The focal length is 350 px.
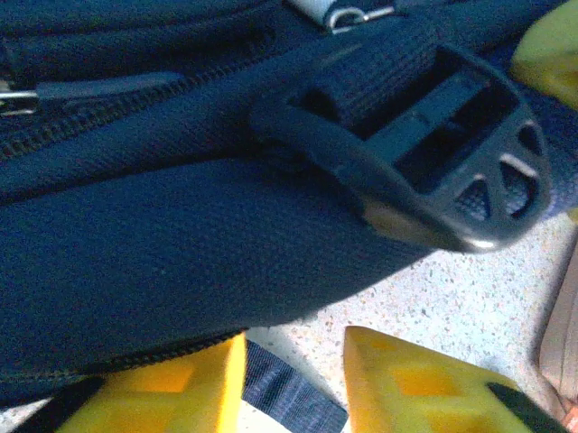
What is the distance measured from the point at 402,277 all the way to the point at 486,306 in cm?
7.2

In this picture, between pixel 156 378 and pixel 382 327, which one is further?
pixel 382 327

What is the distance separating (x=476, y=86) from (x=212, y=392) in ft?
0.216

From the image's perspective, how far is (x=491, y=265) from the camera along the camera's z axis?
26.8 centimetres

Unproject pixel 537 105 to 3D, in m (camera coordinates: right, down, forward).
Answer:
(0.046, -0.021, 0.065)

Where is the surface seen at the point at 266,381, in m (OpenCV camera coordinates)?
(-0.012, 0.088, 0.187)

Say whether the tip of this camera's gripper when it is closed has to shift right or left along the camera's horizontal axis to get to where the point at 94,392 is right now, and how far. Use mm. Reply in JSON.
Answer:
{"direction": "left", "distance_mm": 35}

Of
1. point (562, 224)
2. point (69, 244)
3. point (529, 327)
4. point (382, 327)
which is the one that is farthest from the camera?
point (562, 224)

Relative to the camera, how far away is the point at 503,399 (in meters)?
0.059

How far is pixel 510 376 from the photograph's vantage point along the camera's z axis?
244 mm

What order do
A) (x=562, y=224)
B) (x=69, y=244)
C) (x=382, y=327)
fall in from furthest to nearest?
(x=562, y=224) → (x=382, y=327) → (x=69, y=244)

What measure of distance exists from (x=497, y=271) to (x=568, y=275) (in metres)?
0.068

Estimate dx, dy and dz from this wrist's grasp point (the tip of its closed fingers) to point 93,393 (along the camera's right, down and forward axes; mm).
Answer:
(-35, -4, -33)

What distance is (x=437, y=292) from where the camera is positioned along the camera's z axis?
0.246 metres

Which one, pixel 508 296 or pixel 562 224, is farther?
pixel 562 224

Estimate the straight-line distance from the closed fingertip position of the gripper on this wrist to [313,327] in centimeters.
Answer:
12.5

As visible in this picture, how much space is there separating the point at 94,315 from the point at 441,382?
6.1 centimetres

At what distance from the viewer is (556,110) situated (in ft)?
0.209

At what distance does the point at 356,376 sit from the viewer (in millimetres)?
71

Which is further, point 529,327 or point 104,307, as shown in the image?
point 529,327

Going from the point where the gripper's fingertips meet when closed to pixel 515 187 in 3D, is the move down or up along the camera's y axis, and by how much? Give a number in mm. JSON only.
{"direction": "up", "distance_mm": 39}

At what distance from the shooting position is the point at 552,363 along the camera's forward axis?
0.812 feet

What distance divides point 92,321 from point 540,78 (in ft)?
0.281

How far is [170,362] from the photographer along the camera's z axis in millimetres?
71

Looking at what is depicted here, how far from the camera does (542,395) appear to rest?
24.7 cm

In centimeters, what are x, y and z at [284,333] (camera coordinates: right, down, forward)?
(-0.2, 6.9, 20.7)
